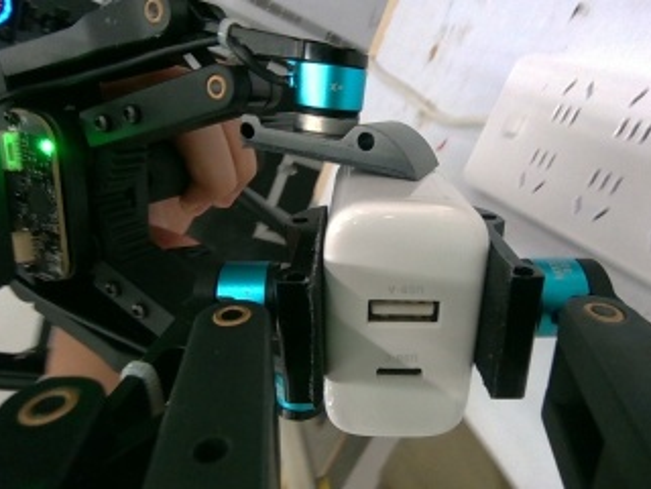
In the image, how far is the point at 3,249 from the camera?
12.6 centimetres

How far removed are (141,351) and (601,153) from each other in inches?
8.33

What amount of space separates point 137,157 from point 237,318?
8.2cm

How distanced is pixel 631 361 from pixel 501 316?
0.026m

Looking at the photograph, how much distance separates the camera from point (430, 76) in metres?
0.418

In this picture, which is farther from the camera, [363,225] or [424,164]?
[424,164]

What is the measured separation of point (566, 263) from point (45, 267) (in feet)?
0.450

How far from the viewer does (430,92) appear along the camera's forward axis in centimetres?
41.0

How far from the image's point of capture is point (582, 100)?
0.718 feet

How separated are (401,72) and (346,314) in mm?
438

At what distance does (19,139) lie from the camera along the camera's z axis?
0.120m

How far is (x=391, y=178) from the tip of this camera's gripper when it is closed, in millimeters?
28

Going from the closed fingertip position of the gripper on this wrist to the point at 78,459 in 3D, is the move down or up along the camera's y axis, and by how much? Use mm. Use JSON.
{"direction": "down", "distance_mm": 18}

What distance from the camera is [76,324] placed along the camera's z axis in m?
0.133

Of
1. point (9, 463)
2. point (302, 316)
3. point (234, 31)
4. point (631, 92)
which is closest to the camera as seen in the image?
point (9, 463)

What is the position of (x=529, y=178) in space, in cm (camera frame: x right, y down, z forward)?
(11.3, -3.7, 23.9)

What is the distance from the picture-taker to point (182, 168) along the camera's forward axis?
0.173 metres

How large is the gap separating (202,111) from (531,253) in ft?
0.719

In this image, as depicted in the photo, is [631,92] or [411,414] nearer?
[411,414]

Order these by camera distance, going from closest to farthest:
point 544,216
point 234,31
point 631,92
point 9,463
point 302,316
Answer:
point 9,463
point 302,316
point 234,31
point 631,92
point 544,216

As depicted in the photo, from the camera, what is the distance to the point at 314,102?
11.9 cm

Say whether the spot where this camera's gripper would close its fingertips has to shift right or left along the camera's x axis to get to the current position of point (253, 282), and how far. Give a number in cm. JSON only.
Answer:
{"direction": "left", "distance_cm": 2.9}

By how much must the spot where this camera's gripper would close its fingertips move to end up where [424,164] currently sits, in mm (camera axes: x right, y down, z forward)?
(14, -30, 16)

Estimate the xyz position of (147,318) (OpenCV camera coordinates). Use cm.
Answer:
(-5.0, 2.1, 12.7)

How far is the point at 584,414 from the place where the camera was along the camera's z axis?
0.067 meters

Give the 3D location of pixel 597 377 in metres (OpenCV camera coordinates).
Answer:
(0.038, 0.018, 0.059)

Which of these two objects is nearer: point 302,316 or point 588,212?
point 302,316
